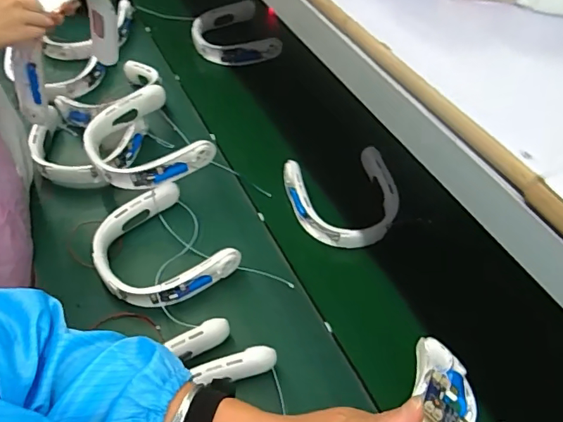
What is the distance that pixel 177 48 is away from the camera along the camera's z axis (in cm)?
133.4

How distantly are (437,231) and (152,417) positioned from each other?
68.2 centimetres

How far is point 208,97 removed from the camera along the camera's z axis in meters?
1.292

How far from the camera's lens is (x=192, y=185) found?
0.948 meters

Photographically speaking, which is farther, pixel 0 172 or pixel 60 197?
pixel 60 197

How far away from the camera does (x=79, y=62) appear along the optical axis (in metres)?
1.205

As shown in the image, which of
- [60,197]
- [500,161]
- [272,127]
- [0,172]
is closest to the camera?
[500,161]

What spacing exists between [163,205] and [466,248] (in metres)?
0.563

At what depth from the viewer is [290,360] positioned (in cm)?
74.3

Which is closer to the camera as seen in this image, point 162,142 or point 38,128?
point 38,128

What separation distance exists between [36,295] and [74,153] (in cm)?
68.7

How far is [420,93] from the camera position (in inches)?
14.93

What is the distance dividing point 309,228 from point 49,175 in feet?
1.690

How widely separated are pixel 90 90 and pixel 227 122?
34.5 centimetres

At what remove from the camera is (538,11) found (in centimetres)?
44.8

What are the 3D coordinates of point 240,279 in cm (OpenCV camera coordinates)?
(-7.1, 11.8, 81.5)

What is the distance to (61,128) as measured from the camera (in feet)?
3.390

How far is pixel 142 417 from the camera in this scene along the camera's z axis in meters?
0.350

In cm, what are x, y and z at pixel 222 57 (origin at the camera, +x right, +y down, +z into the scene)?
(-15.3, -39.5, 125.8)

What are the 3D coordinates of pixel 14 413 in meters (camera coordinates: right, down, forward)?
(-0.158, 0.120, 0.273)

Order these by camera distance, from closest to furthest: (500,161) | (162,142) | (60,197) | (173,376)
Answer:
(500,161) < (173,376) < (60,197) < (162,142)

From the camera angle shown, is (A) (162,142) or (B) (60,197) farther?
(A) (162,142)

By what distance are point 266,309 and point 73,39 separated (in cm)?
82.5
